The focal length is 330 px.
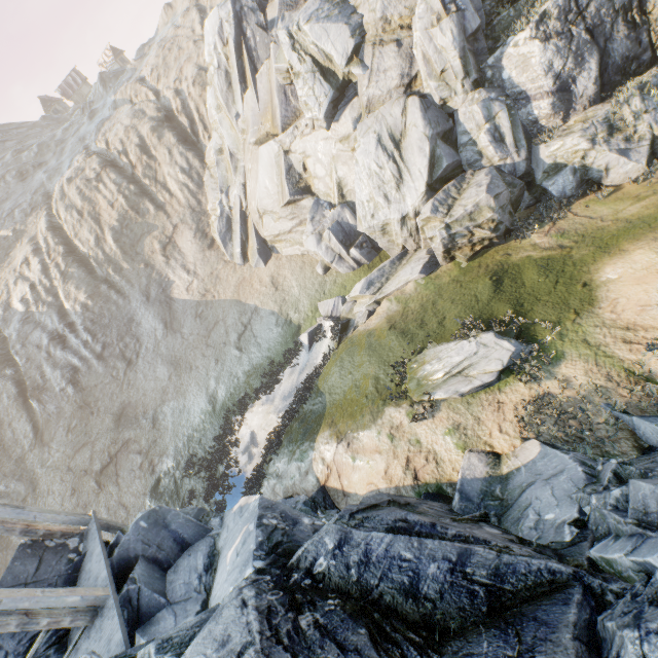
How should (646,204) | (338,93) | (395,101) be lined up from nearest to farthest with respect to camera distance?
(646,204) < (395,101) < (338,93)

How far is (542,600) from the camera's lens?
3.90 meters

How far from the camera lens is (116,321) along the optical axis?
93.1 feet

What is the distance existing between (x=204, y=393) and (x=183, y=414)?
79.5 inches

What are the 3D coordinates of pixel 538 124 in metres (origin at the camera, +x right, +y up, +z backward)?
(8.21, 8.01, -12.91)

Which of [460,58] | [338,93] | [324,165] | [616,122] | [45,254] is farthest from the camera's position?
[45,254]

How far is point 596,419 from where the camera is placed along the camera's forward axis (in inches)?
303

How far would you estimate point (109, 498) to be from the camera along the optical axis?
2109 cm

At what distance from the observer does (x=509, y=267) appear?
1238cm

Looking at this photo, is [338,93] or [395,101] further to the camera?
[338,93]

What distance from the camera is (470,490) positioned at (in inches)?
304

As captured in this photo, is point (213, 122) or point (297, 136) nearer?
point (297, 136)

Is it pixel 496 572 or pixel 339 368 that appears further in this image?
pixel 339 368

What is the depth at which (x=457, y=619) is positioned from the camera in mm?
4156

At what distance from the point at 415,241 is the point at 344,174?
6.14 m

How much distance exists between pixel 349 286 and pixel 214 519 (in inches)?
503

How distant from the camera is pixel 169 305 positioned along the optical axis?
27.3 m

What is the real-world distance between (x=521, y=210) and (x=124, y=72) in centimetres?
6937

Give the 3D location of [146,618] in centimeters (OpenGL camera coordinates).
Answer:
(-483, -766, -870)

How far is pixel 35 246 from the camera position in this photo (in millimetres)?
36312

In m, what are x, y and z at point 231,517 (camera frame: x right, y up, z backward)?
(-3.16, -6.14, -10.71)

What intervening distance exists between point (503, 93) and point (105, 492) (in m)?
30.6

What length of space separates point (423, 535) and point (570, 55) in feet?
53.1
